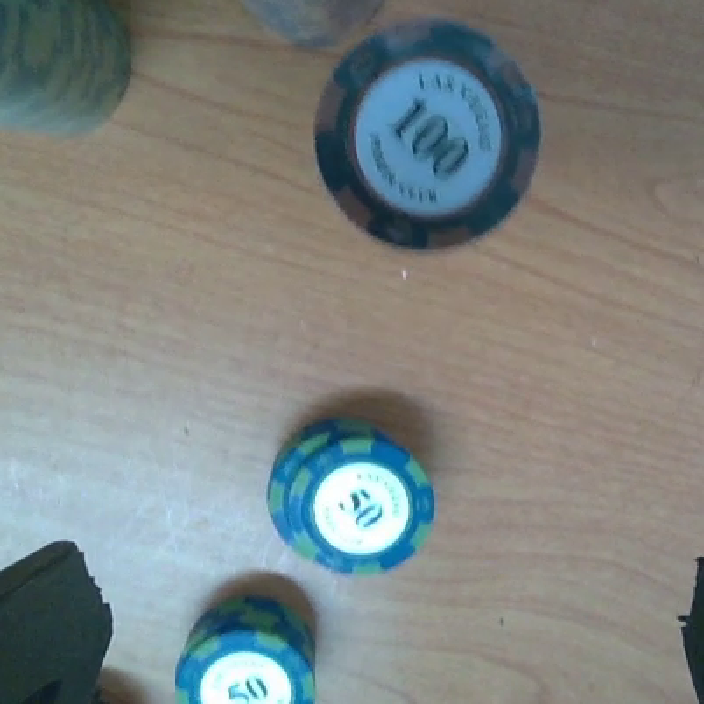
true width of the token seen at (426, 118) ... 40 mm
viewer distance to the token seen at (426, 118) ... 119 mm
